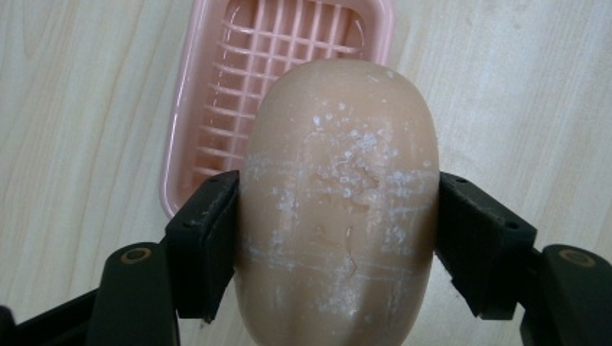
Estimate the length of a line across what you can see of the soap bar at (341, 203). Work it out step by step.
Physical span ≈ 5.2 cm
Endpoints: (240, 199), (436, 208)
Span in the image = √((436 - 240)² + (208 - 199)²) = 196 px
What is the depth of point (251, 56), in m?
0.149
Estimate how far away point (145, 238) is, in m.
0.168
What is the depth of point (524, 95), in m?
0.155
